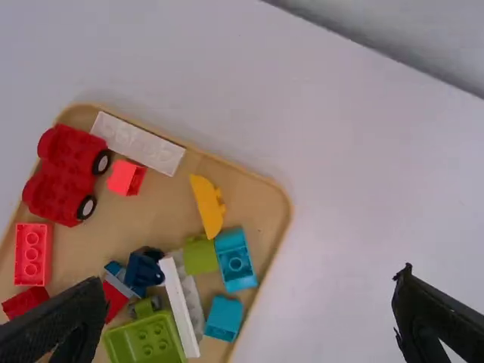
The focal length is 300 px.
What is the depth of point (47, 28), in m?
0.318
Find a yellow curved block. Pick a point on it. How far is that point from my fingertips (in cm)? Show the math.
Where the fingertips would meet: at (249, 291), depth ≈ 9.5 cm
Yellow curved block: at (208, 205), depth ≈ 28.5 cm
Ahead = object depth − fingertip depth = 28.5 − 9.5 = 19.0 cm
Right of the fingertips ≈ -3.9 cm
Down from the fingertips ≈ -1.4 cm
Total distance = √(ahead² + right² + down²) = √(19.0² + (-3.9)² + (-1.4)²) = 19.4 cm
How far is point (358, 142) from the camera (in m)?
0.321
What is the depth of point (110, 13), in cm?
31.9
